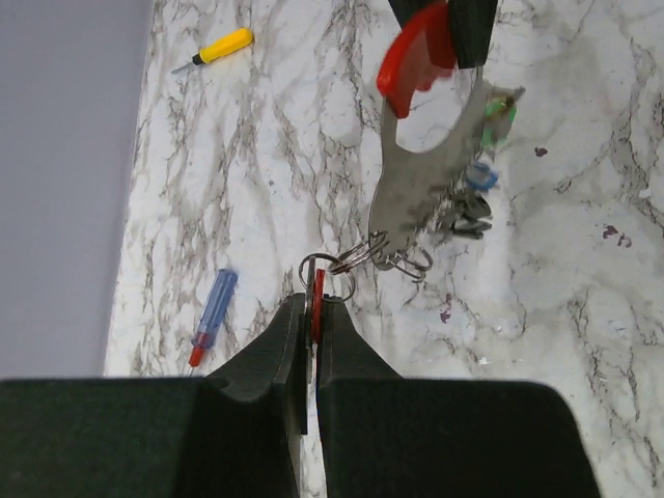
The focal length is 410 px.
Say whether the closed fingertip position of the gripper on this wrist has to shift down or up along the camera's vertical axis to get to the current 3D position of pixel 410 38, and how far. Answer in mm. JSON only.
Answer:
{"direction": "up", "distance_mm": 90}

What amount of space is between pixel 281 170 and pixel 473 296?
250 millimetres

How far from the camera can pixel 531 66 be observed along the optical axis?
33.0 cm

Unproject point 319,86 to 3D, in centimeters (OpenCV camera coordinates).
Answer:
(-1.8, -18.4, 44.5)

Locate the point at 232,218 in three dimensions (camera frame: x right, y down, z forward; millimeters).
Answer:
(-124, -43, 490)

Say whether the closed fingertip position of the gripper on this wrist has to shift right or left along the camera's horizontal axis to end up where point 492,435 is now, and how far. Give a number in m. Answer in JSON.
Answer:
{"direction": "right", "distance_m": 0.019}

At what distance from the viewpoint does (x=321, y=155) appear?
432mm

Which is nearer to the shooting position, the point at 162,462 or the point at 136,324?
the point at 162,462

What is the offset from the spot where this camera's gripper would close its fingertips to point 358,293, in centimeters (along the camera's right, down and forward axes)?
(2.9, 1.8, 24.0)

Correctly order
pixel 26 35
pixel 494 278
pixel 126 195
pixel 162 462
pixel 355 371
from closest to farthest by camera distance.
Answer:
1. pixel 162 462
2. pixel 355 371
3. pixel 494 278
4. pixel 26 35
5. pixel 126 195

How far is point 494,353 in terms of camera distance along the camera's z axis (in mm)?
319

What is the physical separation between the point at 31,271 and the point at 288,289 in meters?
0.358

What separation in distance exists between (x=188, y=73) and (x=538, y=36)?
45.6 centimetres

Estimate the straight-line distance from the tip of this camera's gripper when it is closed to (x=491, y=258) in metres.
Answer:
0.224

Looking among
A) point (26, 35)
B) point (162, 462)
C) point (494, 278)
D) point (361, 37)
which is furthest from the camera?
point (26, 35)

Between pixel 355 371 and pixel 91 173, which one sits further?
pixel 91 173

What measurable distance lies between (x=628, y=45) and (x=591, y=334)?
8.42 inches

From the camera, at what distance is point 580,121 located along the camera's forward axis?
306mm

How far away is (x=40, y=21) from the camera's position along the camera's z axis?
0.526 m

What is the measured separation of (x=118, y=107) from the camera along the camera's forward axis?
0.616 meters

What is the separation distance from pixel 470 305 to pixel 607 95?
0.187 meters

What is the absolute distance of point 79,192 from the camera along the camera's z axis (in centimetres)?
57.1

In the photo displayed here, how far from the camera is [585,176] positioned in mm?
300

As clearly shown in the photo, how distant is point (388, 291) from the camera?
1.224 ft

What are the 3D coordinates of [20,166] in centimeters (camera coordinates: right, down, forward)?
(-40.0, -11.1, 50.9)

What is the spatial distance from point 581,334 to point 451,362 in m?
0.098

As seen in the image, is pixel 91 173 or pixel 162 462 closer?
pixel 162 462
